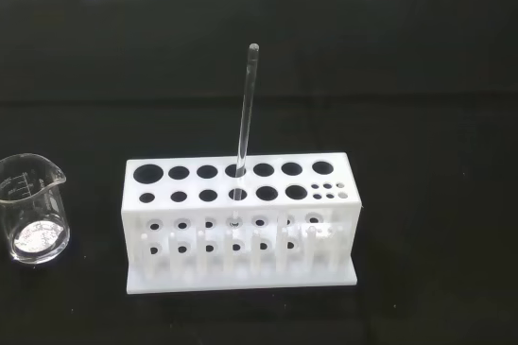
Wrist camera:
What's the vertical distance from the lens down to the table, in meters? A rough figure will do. 0.50 meters.
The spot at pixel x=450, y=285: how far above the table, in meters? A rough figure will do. 0.00 meters.
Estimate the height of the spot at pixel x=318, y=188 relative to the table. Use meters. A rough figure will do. 0.09 meters.
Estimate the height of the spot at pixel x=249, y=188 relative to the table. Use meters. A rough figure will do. 0.09 meters.
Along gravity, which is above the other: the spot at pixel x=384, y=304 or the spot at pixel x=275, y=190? The spot at pixel x=275, y=190.
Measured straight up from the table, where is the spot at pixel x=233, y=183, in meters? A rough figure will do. 0.09 meters.
